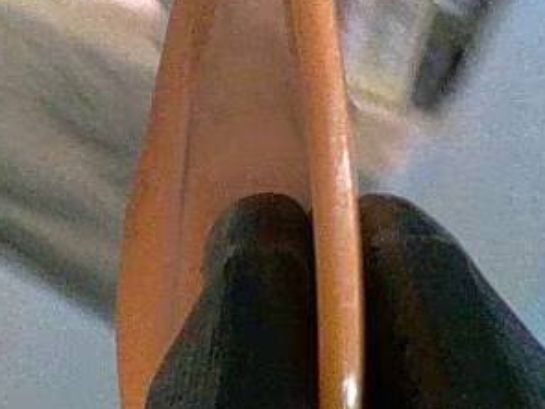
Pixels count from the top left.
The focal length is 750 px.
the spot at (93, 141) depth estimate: 49.9 centimetres
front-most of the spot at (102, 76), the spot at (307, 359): The spot at (307, 359)
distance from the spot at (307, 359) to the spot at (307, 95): 2.6 centimetres
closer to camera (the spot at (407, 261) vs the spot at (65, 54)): The spot at (407, 261)
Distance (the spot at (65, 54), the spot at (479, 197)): 27.8 centimetres
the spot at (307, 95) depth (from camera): 7.4 centimetres
